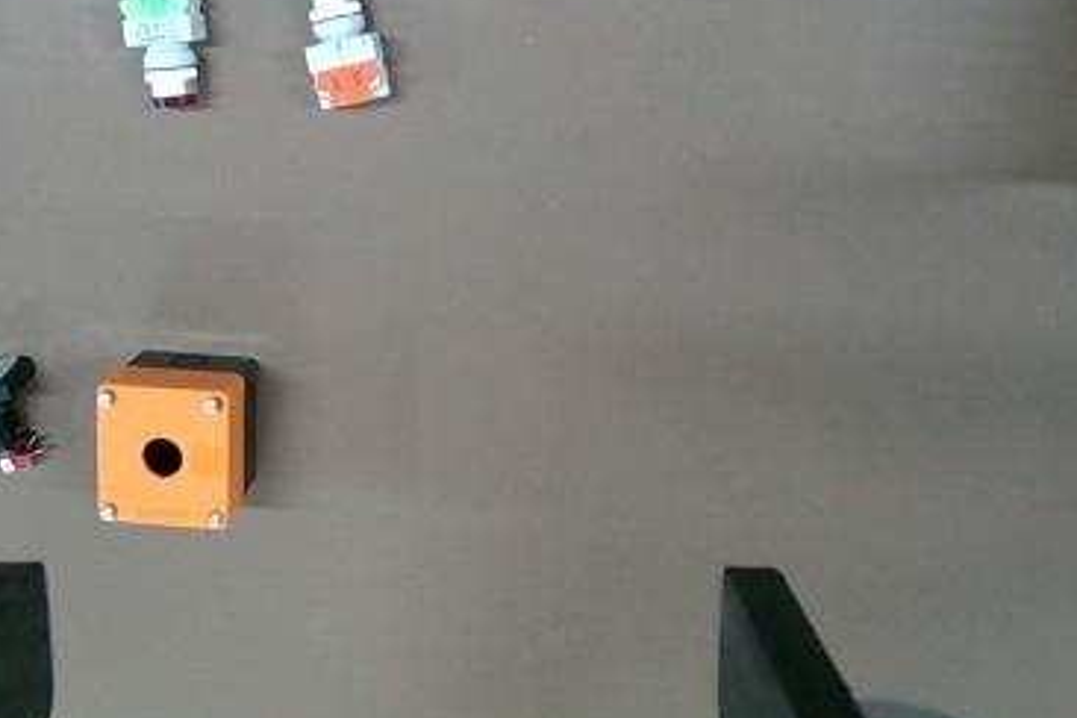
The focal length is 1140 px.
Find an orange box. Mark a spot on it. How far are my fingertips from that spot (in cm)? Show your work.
Where the fingertips would meet: pixel (385, 632), depth ≈ 16.4 cm
Orange box: pixel (175, 416), depth ≈ 59.9 cm
Ahead = object depth − fingertip depth = 59.9 − 16.4 = 43.5 cm
Right of the fingertips ≈ -13.8 cm
Down from the fingertips ≈ 5.1 cm
Total distance = √(ahead² + right² + down²) = √(43.5² + (-13.8)² + 5.1²) = 45.9 cm
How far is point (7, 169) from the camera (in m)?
0.648
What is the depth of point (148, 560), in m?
0.681
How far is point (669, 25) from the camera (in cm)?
60.9
